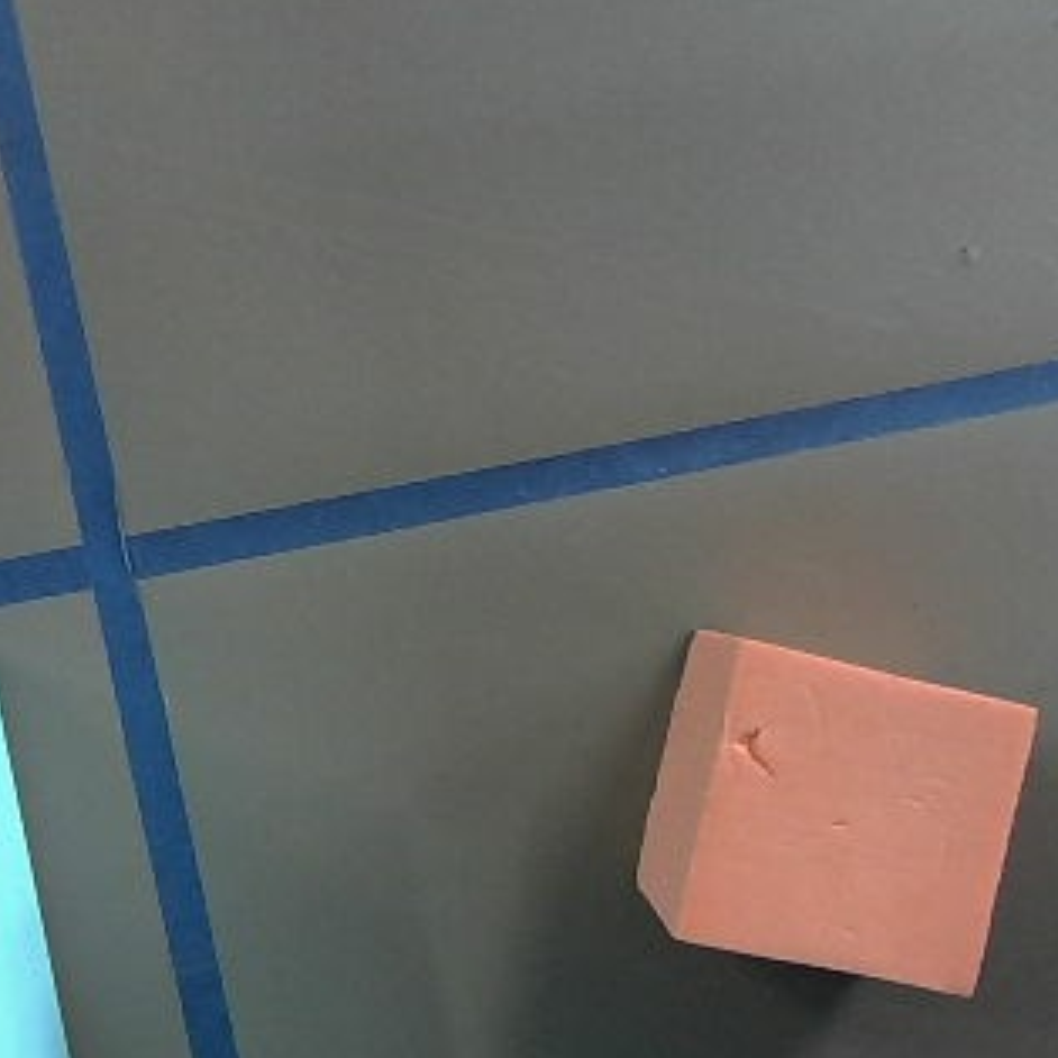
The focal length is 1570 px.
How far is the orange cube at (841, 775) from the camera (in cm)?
30.9
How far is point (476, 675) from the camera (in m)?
0.358
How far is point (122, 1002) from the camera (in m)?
0.351
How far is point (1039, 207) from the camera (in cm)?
37.0
